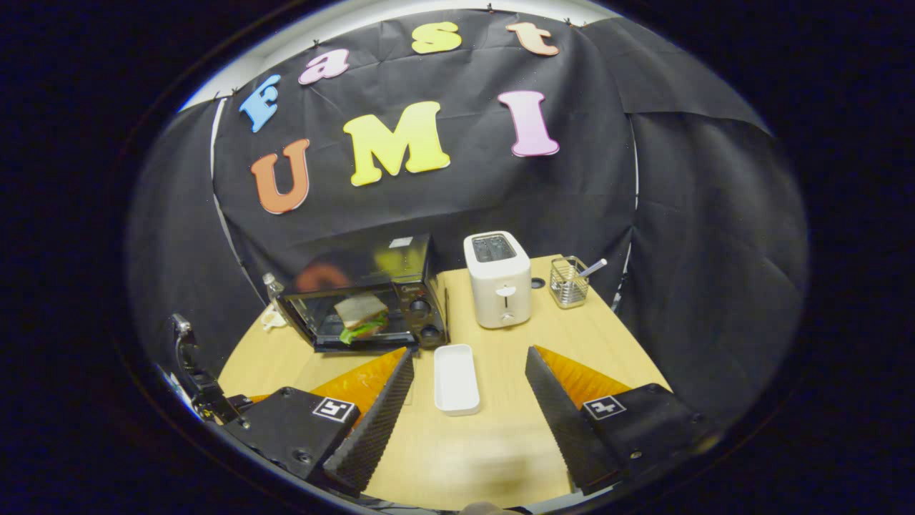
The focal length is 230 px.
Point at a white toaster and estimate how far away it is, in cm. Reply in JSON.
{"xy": [497, 258], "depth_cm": 46.3}
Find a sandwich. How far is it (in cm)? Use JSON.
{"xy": [360, 310], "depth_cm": 46.1}
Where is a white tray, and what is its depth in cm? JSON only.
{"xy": [455, 373], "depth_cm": 37.8}
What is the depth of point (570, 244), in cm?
82.2
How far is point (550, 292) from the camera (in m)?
0.56
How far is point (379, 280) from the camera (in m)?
0.38
